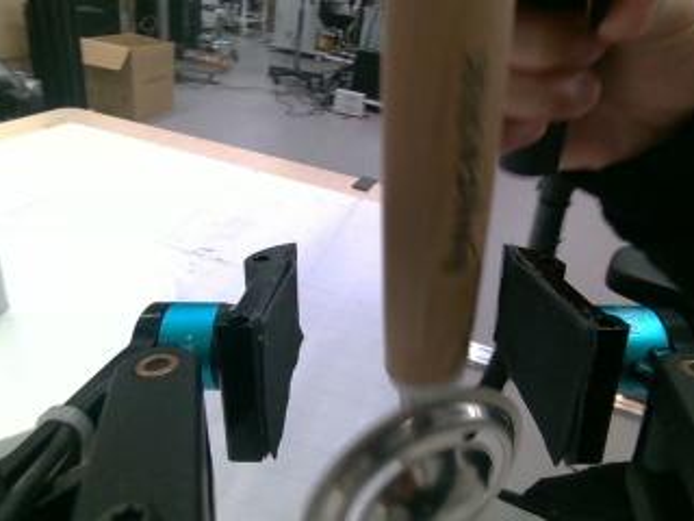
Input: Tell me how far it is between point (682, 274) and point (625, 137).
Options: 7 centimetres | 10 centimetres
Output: 10 centimetres
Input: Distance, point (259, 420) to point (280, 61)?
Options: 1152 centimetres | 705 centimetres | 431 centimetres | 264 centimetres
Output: 431 centimetres
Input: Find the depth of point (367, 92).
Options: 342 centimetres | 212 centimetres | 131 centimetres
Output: 342 centimetres
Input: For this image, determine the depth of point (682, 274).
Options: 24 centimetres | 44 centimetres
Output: 24 centimetres
